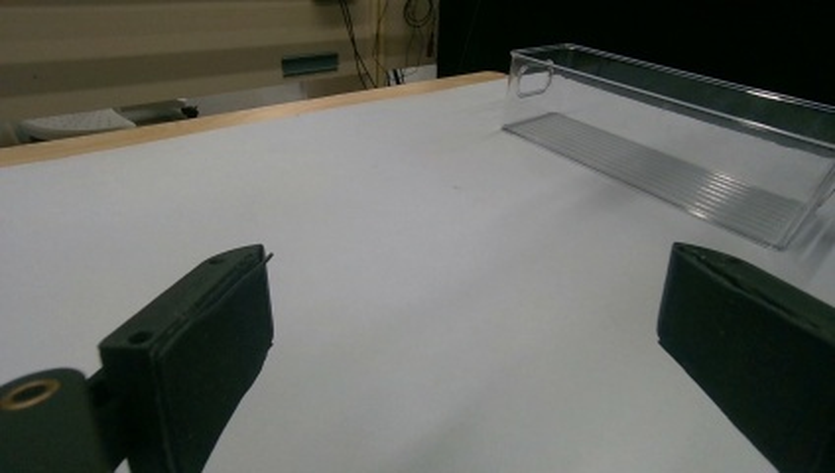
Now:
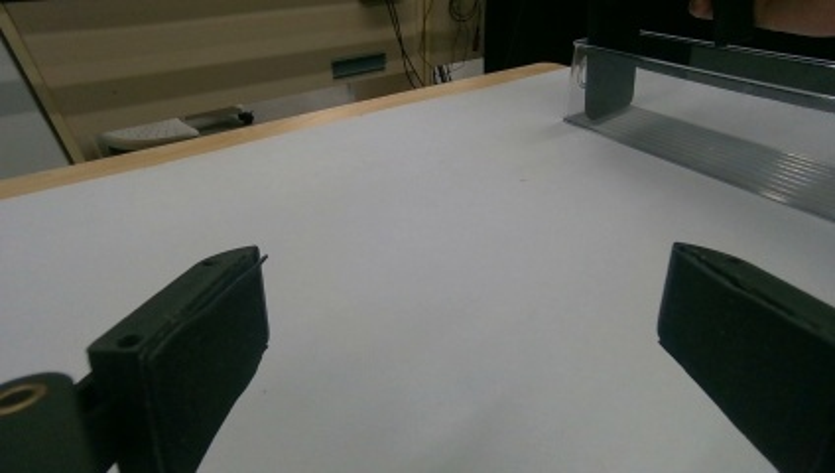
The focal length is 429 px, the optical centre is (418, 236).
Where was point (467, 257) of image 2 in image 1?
[394, 265]
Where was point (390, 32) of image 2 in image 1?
[343, 32]
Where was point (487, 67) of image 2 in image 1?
[439, 74]
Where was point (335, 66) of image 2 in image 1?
[285, 63]
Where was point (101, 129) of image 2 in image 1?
[21, 116]
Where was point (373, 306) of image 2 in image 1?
[288, 317]
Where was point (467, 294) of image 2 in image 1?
[390, 304]
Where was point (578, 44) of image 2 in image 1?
[514, 54]
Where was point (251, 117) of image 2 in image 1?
[195, 111]
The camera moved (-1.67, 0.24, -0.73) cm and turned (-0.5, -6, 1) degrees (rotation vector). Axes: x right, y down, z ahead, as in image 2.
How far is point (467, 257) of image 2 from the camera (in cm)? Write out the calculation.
Same point in image 1: (394, 265)
Lens distortion: small
Without the rotation = (394, 265) rotated by (0.5, 6, -1) degrees = (439, 261)
Parallax in x = 439 - 467 = -28 px
Pixels from centre = 439 - 418 = 21 px
Depth = (focal length * move right - pixels from centre * move ahead) / parallax = (429 * (-1.67) - 21 * (-0.73)) / (-28) = (-716.43 - (-15.33)) / (-28) = -701.1 / (-28) = 25.0 cm
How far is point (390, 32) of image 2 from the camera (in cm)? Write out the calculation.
Same point in image 1: (343, 32)
Lens distortion: small
Without the rotation = (343, 32) rotated by (0.5, 6, -1) degrees = (385, 31)
Parallax in x = 385 - 390 = -5 px, too small to triangulate
Depth by eye: about 151.5 cm
